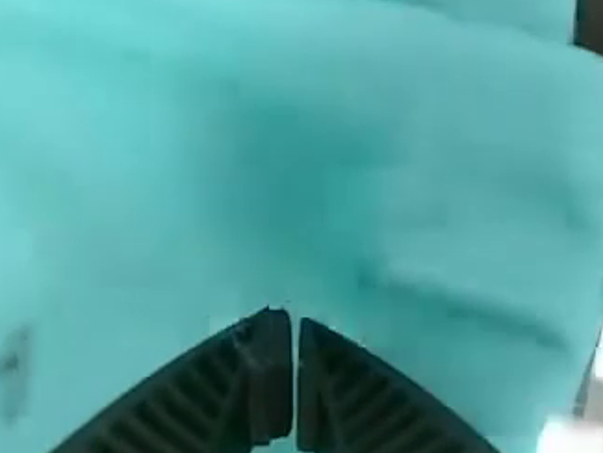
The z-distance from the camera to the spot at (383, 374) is 5 in.
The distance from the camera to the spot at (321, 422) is 5 in.
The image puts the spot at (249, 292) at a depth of 5 in.
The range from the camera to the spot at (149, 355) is 5 in.
